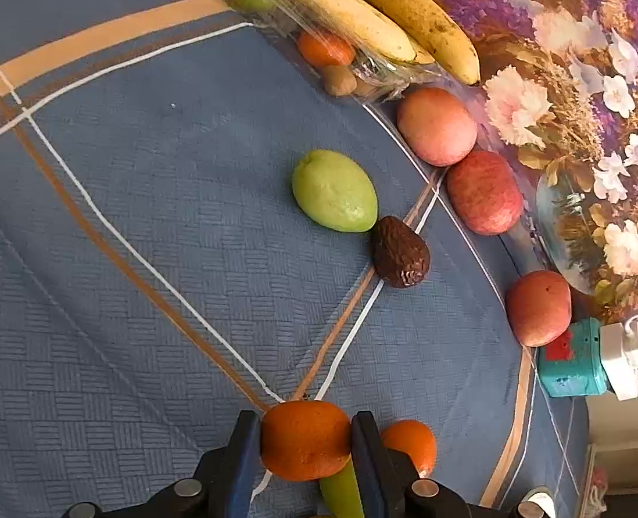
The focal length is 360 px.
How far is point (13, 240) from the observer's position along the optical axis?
0.10 m

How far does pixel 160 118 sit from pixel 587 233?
410 mm

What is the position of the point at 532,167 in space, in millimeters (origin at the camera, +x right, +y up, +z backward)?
(219, 104, -316)

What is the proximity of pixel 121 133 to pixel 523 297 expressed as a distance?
345 millimetres

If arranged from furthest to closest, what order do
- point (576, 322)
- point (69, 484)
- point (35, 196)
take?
point (576, 322)
point (35, 196)
point (69, 484)

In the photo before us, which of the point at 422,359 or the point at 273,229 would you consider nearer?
the point at 273,229

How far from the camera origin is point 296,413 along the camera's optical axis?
105mm

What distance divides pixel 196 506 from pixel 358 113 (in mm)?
267

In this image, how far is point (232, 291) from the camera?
15.3cm

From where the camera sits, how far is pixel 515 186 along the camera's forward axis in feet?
0.94

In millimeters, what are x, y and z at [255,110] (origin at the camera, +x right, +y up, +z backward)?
(-36, 90, -198)

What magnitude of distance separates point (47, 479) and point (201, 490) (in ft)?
0.24

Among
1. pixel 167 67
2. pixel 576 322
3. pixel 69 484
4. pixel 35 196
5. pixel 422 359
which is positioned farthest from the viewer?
pixel 576 322

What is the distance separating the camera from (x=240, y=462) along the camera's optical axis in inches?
2.97

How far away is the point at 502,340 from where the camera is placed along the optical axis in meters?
0.29

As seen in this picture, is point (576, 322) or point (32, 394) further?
point (576, 322)

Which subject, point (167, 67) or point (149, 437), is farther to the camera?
point (167, 67)

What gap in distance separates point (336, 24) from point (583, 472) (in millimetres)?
778

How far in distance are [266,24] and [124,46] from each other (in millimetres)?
115

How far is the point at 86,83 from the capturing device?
13.8cm

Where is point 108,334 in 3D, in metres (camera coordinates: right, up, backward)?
(-0.078, -0.025, -0.114)

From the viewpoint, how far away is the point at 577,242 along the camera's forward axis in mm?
329

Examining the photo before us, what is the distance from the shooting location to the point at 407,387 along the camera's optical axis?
0.20 metres
